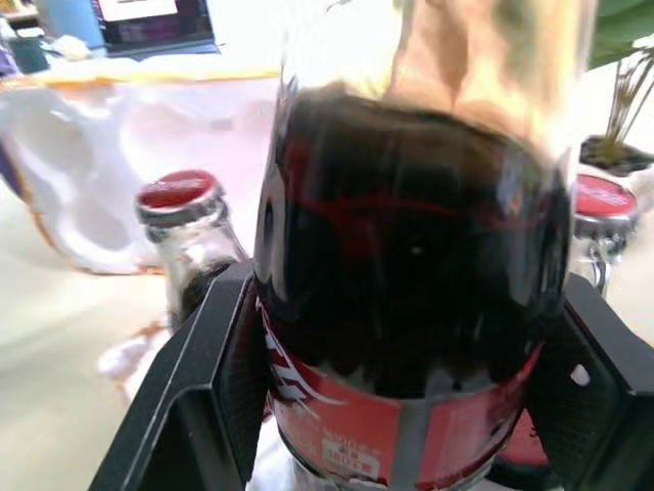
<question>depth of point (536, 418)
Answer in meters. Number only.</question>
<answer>0.071</answer>
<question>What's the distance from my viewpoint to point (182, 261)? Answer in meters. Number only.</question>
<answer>0.143</answer>
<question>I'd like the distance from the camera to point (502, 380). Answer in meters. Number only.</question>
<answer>0.060</answer>
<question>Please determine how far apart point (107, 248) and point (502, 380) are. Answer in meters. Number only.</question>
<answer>0.359</answer>
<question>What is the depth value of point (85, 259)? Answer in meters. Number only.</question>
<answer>0.358</answer>
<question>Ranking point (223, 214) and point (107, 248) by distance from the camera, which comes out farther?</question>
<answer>point (107, 248)</answer>
